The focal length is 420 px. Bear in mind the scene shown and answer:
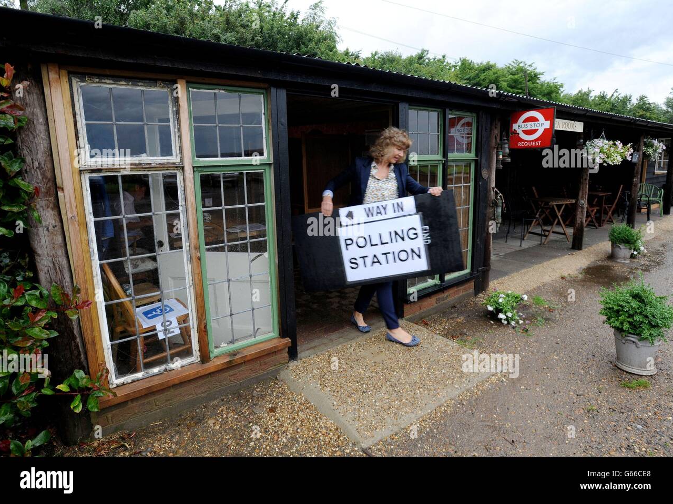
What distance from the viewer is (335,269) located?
3.95m

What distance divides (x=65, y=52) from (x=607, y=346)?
557cm

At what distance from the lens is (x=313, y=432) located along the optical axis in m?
3.22

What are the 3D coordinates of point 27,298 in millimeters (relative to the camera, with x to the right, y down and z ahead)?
(-1868, 285, 2515)

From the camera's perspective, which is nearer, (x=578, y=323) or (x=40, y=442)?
(x=40, y=442)

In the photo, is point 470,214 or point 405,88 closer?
point 405,88

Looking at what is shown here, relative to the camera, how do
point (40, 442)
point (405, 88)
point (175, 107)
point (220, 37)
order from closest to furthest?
point (40, 442) → point (175, 107) → point (405, 88) → point (220, 37)

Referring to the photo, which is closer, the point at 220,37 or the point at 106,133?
the point at 106,133

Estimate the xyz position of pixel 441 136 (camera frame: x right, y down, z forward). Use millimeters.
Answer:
(1344, -1478, 5351)

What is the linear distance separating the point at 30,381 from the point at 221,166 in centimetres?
193

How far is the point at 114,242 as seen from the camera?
302 cm

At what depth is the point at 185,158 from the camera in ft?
10.4

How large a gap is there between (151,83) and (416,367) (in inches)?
131

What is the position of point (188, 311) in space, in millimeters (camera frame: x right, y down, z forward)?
(-1214, 486, 3421)

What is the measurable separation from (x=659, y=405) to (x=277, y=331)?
336cm

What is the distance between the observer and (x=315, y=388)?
3.72 metres

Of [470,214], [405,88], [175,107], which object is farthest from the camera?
[470,214]

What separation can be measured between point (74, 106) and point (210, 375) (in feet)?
7.42

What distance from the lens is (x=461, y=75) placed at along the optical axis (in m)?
31.8

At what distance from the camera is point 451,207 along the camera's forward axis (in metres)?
4.06

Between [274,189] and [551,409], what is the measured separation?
3.00m

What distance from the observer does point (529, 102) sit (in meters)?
6.13

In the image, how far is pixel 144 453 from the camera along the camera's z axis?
301 cm
